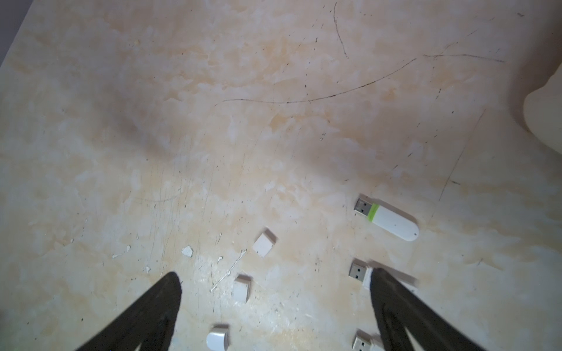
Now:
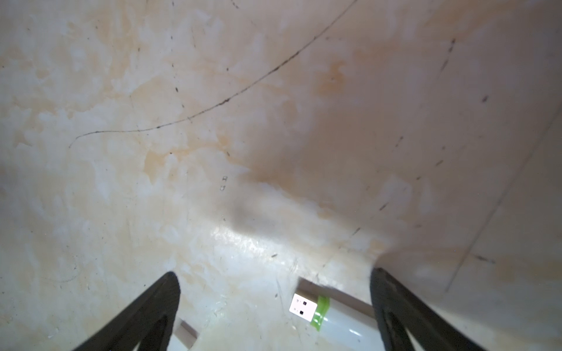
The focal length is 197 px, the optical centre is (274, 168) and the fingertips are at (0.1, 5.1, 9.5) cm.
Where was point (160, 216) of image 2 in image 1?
[273, 153]
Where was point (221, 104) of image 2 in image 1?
[330, 97]
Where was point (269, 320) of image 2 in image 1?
[335, 223]
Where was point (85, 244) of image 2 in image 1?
[198, 170]
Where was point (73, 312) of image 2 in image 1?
[157, 229]
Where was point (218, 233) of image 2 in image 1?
[311, 165]
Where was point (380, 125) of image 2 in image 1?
[410, 117]
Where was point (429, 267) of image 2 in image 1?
[430, 187]
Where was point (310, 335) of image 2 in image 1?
[361, 233]
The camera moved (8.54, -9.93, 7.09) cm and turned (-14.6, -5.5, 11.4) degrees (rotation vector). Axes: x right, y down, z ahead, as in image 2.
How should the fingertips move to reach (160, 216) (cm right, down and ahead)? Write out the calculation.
Same point in image 1: (273, 153)
Lens distortion: small
Corrected for the turn = (273, 153) rotated by (14.6, 5.5, -11.4) degrees = (284, 99)
Shift in x = 284 - 160 = 124 px
Pixels from centre = 284 - 274 = 10 px
Depth = (focal length × move right - pixels from centre × move ahead) / shift = (197 × 8.54 - 10 × 7.09) / 124 = (1682.38 - 70.9) / 124 = 1611.48 / 124 = 13.0 cm
Right of the camera ≈ -7.5 cm
Down from the camera ≈ 2.9 cm
Offset = (right, down, depth) - fingertips = (-7.5, 2.9, 13.0) - (0.1, 5.1, 9.5) = (-7.6, -2.2, 3.5) cm
Would closing now pinch that exact spot? no
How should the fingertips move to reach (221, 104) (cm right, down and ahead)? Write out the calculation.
Same point in image 1: (330, 97)
Lens distortion: small
Corrected for the turn = (330, 97) rotated by (14.6, 5.5, -11.4) degrees = (338, 15)
Shift in x = 338 - 221 = 117 px
Pixels from centre = 338 - 274 = 64 px
Depth = (focal length × move right - pixels from centre × move ahead) / shift = (197 × 8.54 - 64 × 7.09) / 117 = (1682.38 - 453.76) / 117 = 1228.62 / 117 = 10.5 cm
Right of the camera ≈ -2.8 cm
Down from the camera ≈ -3.2 cm
Offset = (right, down, depth) - fingertips = (-2.8, -3.2, 10.5) - (0.1, 5.1, 9.5) = (-2.9, -8.3, 1.0) cm
Would closing now pinch that exact spot? no
